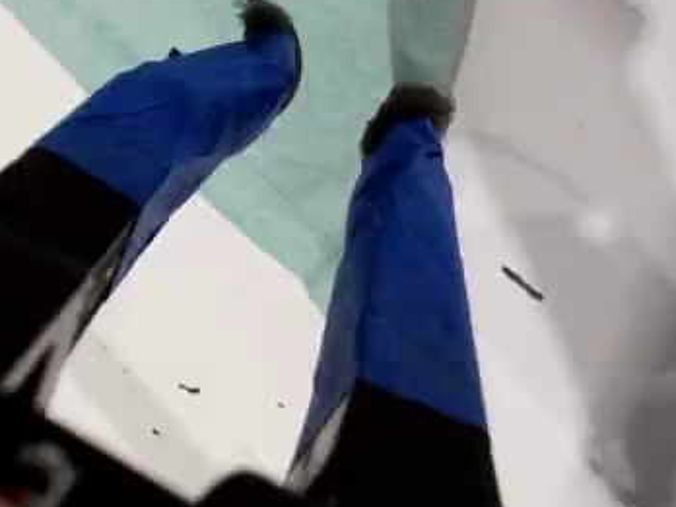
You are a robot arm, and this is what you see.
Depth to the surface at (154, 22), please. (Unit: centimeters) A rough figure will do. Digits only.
33

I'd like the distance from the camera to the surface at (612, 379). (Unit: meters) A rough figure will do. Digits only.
0.29

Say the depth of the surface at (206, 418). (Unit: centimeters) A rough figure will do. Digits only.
38

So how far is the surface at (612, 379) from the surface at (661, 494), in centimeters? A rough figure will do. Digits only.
4

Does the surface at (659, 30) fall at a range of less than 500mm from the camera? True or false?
true

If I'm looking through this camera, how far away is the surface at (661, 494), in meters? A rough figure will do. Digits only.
0.29

